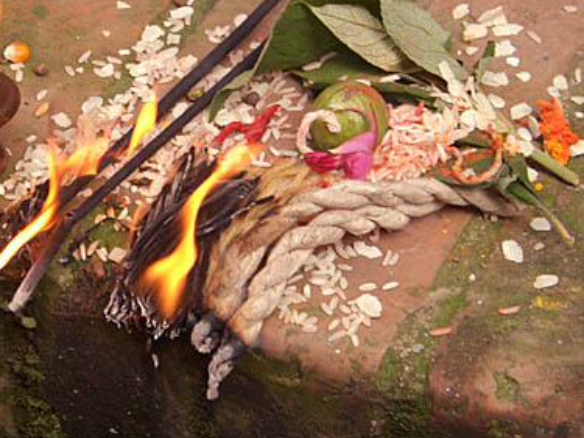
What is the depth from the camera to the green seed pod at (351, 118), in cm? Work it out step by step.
Opposite edges: (311, 110), (389, 110)
True size across the view ≈ 12.4 cm
Size in pixels = 389 - 311 = 78 px
Focal length ≈ 1470 px
Depth = focal length · true size / size in pixels = 1470 · 12.4 / 78 = 233.7 cm
